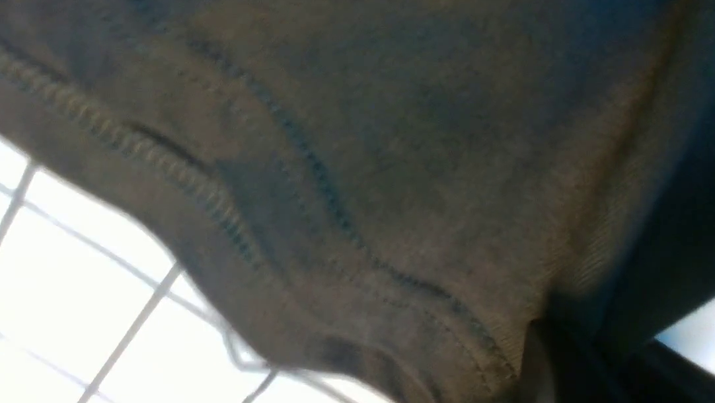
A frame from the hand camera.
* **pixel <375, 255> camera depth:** 130 millimeters
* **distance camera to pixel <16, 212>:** 140 millimeters
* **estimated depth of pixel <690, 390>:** 93 millimeters
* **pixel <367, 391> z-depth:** 152 millimeters
